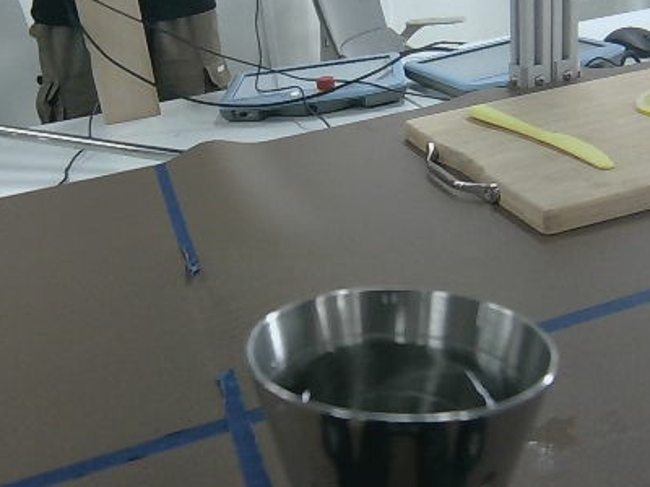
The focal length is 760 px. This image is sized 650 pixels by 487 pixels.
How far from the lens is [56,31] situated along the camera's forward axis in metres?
1.528

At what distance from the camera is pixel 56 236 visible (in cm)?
57.6

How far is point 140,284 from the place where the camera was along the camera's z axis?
1.592 ft

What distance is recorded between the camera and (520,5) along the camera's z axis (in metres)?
0.718

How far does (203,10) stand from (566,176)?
1284 mm

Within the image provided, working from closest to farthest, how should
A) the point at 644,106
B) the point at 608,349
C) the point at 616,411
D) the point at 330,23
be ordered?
the point at 616,411 → the point at 608,349 → the point at 644,106 → the point at 330,23

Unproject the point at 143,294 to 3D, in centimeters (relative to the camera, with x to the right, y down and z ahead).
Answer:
(-11.2, 3.2, 47.3)

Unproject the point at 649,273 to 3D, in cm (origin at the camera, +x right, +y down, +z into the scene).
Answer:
(17.9, 1.7, 41.7)

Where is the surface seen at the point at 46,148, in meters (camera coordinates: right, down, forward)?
(-0.435, -0.149, 1.179)

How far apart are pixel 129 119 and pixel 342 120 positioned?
1.253 ft

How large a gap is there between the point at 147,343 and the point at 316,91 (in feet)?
2.600

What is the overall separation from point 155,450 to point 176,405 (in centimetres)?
3.2

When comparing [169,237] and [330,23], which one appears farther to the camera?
[330,23]

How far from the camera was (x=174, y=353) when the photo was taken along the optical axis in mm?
408

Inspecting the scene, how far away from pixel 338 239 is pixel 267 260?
0.166 ft

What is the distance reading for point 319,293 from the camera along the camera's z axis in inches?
17.83

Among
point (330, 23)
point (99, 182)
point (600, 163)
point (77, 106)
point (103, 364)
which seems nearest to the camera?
point (103, 364)

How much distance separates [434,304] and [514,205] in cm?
30.4

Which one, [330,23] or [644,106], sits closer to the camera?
[644,106]

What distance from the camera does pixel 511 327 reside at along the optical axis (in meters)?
0.204

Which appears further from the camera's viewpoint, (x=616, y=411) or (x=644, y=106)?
(x=644, y=106)

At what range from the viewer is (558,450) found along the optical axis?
12.06 inches

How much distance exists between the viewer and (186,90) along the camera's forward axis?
5.349ft
